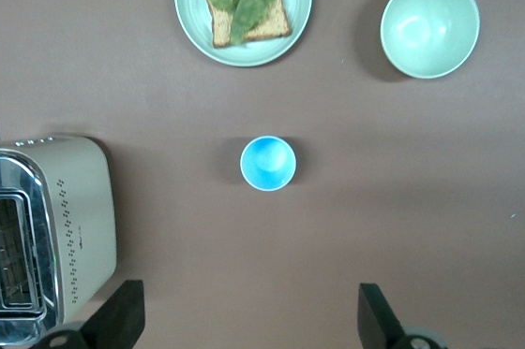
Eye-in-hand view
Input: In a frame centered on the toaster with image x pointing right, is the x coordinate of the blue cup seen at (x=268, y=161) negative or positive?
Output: Positive
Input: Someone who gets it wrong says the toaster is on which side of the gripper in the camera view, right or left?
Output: Right
